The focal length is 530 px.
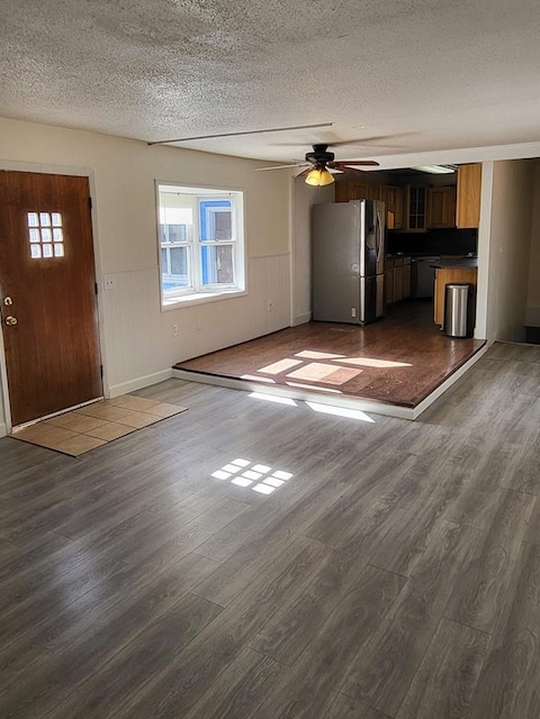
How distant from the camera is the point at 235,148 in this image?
18.6 ft

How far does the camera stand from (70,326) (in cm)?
472

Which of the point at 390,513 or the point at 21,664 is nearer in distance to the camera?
the point at 21,664

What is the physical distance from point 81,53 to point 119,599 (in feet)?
8.45

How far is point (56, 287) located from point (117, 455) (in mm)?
1645

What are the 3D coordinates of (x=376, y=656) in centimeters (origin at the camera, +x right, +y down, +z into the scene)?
(41, 113, 210)

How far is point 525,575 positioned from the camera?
2.54m

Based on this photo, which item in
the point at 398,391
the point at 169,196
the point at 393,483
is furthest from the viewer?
the point at 169,196

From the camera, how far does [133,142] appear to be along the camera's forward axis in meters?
5.02

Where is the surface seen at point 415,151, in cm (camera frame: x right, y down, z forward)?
(175, -251, 617)

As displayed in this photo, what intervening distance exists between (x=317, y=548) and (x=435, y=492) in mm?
940

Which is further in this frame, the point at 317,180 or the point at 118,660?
the point at 317,180

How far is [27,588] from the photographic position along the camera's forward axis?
2.53 metres

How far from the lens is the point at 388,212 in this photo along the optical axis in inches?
363

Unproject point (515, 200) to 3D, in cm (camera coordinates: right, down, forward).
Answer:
(354, -230, 745)

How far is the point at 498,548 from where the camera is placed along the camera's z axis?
8.98 feet

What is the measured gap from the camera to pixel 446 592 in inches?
95.8

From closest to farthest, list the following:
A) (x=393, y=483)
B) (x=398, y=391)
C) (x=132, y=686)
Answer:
(x=132, y=686) < (x=393, y=483) < (x=398, y=391)

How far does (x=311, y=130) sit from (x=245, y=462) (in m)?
2.99

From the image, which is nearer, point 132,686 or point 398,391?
point 132,686

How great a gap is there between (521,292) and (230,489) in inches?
278

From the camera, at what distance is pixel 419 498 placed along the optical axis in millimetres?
3222

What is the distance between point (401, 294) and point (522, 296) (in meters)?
2.16
